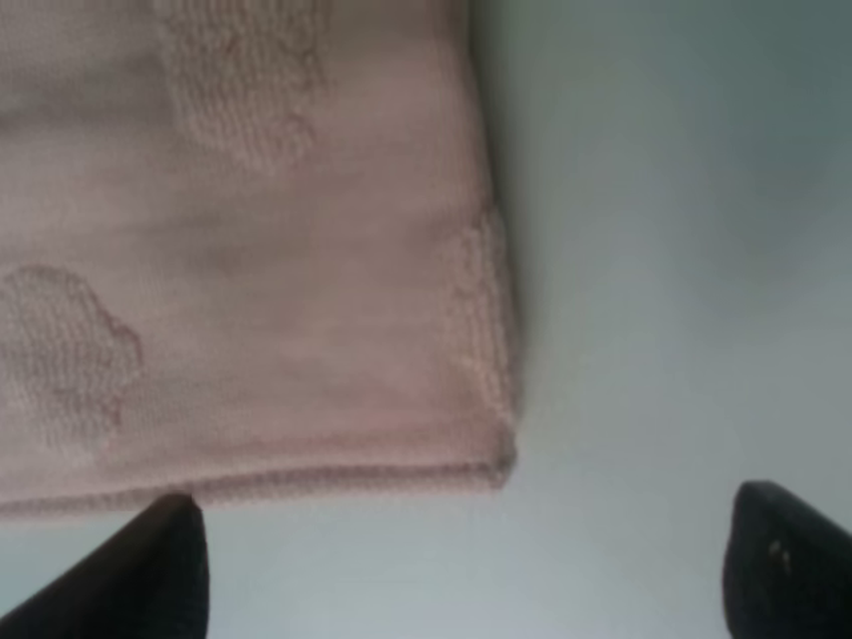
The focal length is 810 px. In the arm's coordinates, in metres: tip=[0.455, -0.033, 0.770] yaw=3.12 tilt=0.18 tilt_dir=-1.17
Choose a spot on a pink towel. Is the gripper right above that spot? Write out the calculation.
Pink towel: at (253, 285)
Where the gripper would land: (461, 455)
Error right in the image ≈ -0.038 m
Error up in the image ≈ 0.030 m
Image right, in the arm's axes = (cos(yaw), sin(yaw)) = (cos(3.12), sin(3.12)) = (-1.000, 0.022)
Image up, in the arm's axes = (-sin(yaw), cos(yaw)) = (-0.022, -1.000)
Move = error right × image right + error up × image up = -0.038 × (-1.000, 0.022) + 0.030 × (-0.022, -1.000) = (0.037, -0.031) m
Goal = tip + move = (0.455, -0.033) + (0.037, -0.031) = (0.492, -0.064) m
Length of the move = √(0.037² + (-0.031)²) = 0.048 m
Lined up (within 0.02 m)? 0.048 ≥ 0.02, so no
